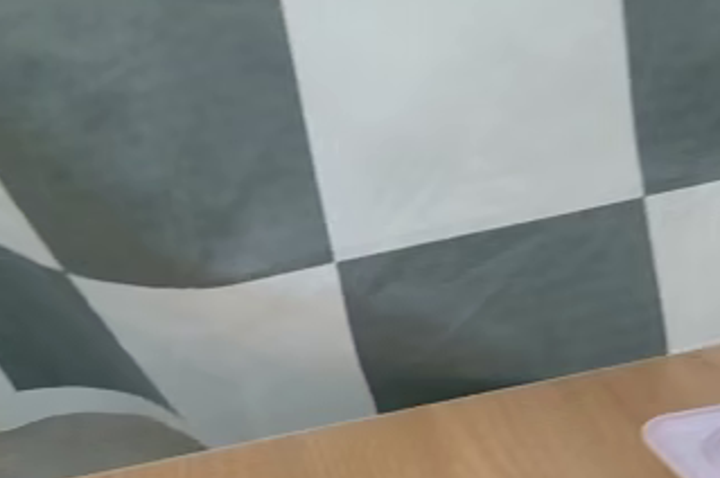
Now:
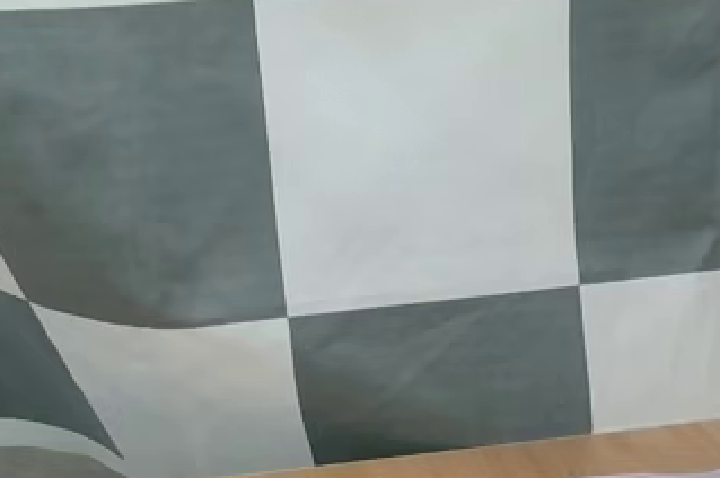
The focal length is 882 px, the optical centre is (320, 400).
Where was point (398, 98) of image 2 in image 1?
[432, 13]
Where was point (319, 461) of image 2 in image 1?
[382, 408]
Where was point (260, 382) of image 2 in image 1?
[313, 332]
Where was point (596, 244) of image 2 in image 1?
[661, 150]
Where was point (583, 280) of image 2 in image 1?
[648, 191]
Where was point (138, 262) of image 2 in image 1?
[174, 221]
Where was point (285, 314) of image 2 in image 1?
[332, 259]
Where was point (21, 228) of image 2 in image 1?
[50, 198]
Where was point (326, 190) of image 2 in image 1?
[363, 123]
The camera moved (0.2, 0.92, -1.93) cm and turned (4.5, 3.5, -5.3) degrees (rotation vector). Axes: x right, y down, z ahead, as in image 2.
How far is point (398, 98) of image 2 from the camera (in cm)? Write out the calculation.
Same point in image 1: (432, 13)
Lens distortion: small
Corrected for the turn = (432, 13) rotated by (-4.5, -3.5, 5.3) degrees = (406, 104)
Shift in x = 406 − 398 = 8 px, too small to triangulate
Depth by eye ≈ 43.1 cm
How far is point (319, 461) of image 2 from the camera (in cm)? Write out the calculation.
Same point in image 1: (382, 408)
Lens distortion: small
Corrected for the turn = (382, 408) rotated by (-4.5, -3.5, 5.3) degrees = (324, 481)
Shift in y = 481 − 461 = 20 px
Pixels from centre = 481 − 400 = 81 px
Depth = (focal length × move down − pixels from centre × move ahead) ÷ shift = (882 × 0.92 − 81 × (-1.93)) ÷ 20 = (811.44 − (-156.33)) ÷ 20 = 967.77 ÷ 20 = 48.4 cm
